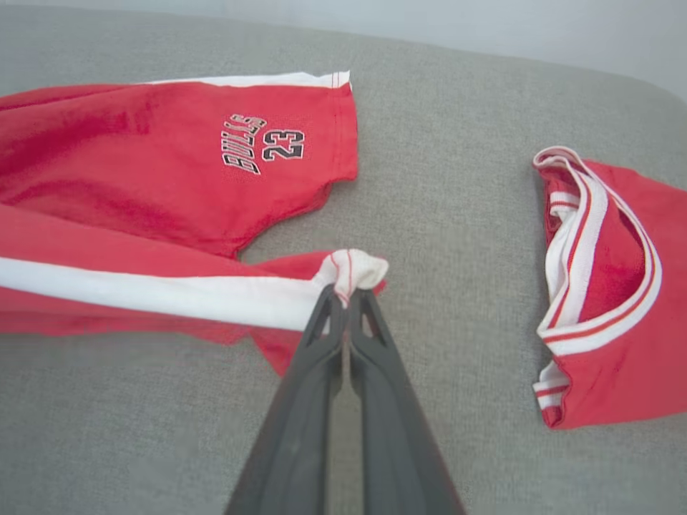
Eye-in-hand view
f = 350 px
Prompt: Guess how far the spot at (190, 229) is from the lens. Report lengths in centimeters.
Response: 24.1

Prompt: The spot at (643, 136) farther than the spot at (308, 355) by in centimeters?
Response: 24.4

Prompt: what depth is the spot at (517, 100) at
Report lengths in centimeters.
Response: 32.9

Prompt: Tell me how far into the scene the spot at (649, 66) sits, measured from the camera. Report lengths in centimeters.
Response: 48.1

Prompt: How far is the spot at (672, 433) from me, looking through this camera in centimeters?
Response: 19.3

